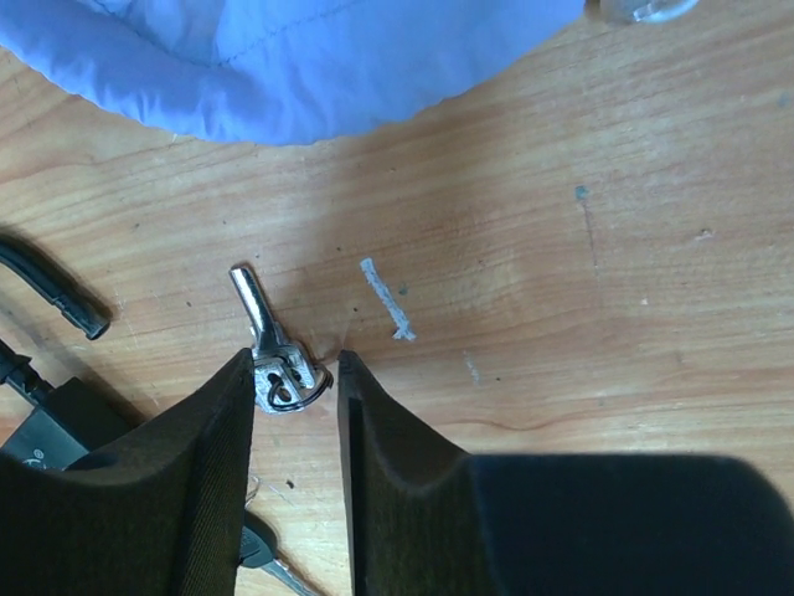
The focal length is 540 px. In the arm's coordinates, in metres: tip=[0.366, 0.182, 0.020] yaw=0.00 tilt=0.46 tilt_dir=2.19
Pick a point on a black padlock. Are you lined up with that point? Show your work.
Black padlock: pixel (71, 425)
Going straight down, the gripper lands at: (300, 361)
Gap right in the image ≈ -0.071 m
Gap up in the image ≈ -0.027 m
Image right, in the arm's axes = (cos(yaw), sin(yaw)) = (cos(0.00), sin(0.00)) = (1.000, 0.000)
Image up, in the arm's axes = (-sin(yaw), cos(yaw)) = (0.000, 1.000)
Move = gap right × image right + gap up × image up = -0.071 × (1.000, 0.000) + (-0.027) × (0.000, 1.000) = (-0.071, -0.027) m
Goal = tip + move = (0.366, 0.182) + (-0.071, -0.027) = (0.295, 0.155) m
Length of the move = √((-0.071)² + (-0.027)²) = 0.076 m
Lined up (within 0.02 m)? 0.076 ≥ 0.02, so no
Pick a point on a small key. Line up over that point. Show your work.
Small key: pixel (257, 534)
Going straight down, the gripper lands at: (300, 361)
Gap right in the image ≈ -0.018 m
Gap up in the image ≈ -0.081 m
Image right, in the arm's axes = (cos(yaw), sin(yaw)) = (cos(0.00), sin(0.00)) = (1.000, 0.000)
Image up, in the arm's axes = (-sin(yaw), cos(yaw)) = (0.000, 1.000)
Move = gap right × image right + gap up × image up = -0.018 × (1.000, 0.000) + (-0.081) × (0.000, 1.000) = (-0.018, -0.081) m
Goal = tip + move = (0.366, 0.182) + (-0.018, -0.081) = (0.348, 0.101) m
Length of the move = √((-0.018)² + (-0.081)²) = 0.083 m
Lined up to begin with (within 0.02 m)? 0.083 ≥ 0.02, so no
